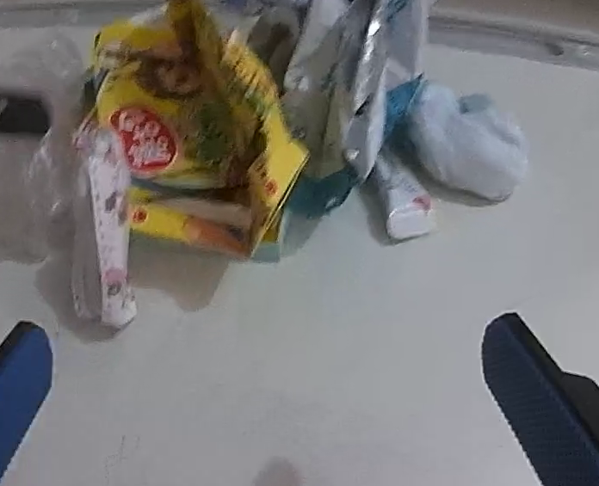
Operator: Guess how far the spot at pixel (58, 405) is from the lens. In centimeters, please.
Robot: Maybe 19.2 cm.
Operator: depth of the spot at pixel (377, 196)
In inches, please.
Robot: It's roughly 10.4 in from the lens.
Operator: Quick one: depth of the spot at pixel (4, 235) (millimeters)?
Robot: Around 251 mm.
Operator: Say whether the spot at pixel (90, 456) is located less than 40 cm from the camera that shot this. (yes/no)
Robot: yes
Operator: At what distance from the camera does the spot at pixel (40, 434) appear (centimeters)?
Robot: Close to 18.3 cm.
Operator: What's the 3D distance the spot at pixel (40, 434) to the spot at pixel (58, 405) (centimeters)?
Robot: Straight line: 1.5 cm.
